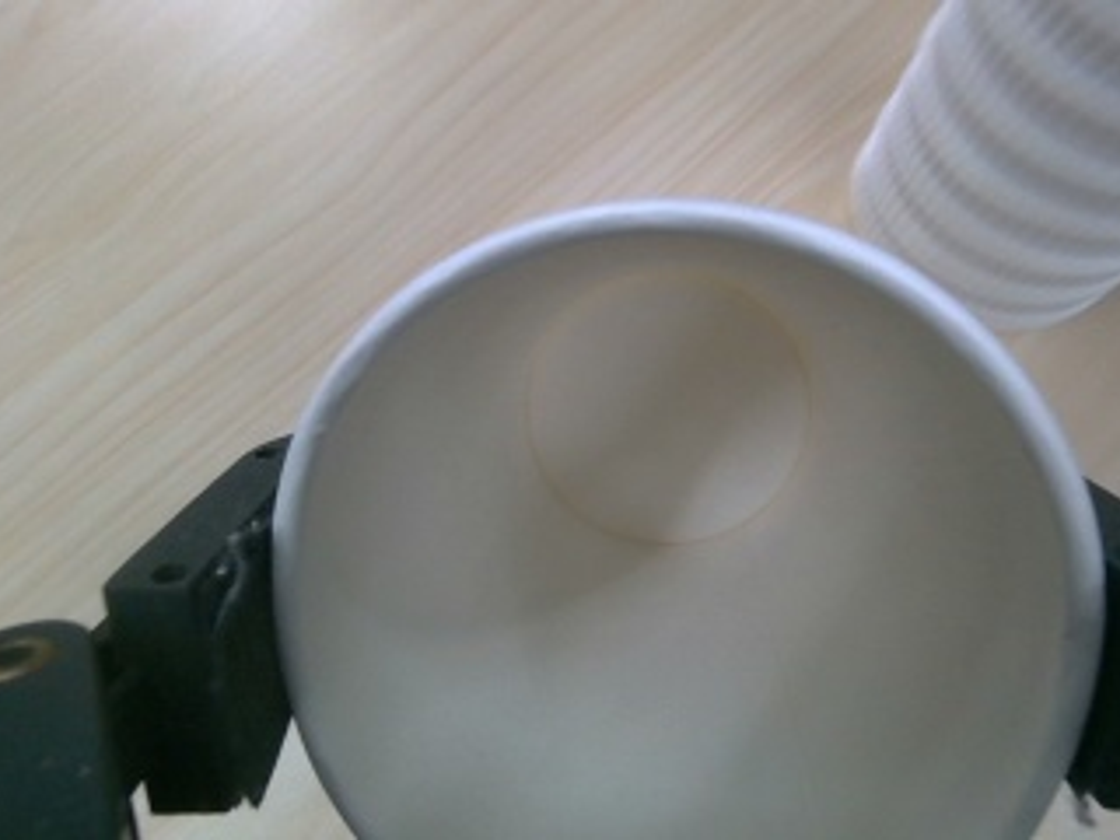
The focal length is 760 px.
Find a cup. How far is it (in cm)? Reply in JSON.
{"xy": [687, 530], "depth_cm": 14.2}
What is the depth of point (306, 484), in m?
0.076
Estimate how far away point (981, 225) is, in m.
0.179
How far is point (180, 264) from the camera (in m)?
0.222
